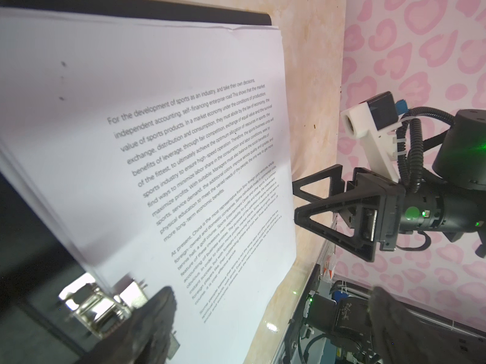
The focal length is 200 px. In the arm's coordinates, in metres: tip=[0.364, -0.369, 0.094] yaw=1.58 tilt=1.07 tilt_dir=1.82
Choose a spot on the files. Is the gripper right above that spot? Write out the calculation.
Files: at (144, 142)
Spot straight below the gripper: (163, 252)
Gap right in the picture ~ -0.003 m
Gap up in the picture ~ 0.065 m
Picture right, in the arm's axes = (cos(yaw), sin(yaw)) = (cos(1.58), sin(1.58)) = (-0.009, 1.000)
Picture up, in the arm's axes = (-sin(yaw), cos(yaw)) = (-1.000, -0.009)
Move = gap right * picture right + gap up * picture up = -0.003 * (-0.009, 1.000) + 0.065 * (-1.000, -0.009) = (-0.065, -0.004) m
Target = tip + move = (0.364, -0.369) + (-0.065, -0.004) = (0.299, -0.373) m
Length of the move = sqrt((-0.065)**2 + (-0.004)**2) = 0.065 m
Lined up (within 0.02 m)? 0.065 >= 0.02, so no
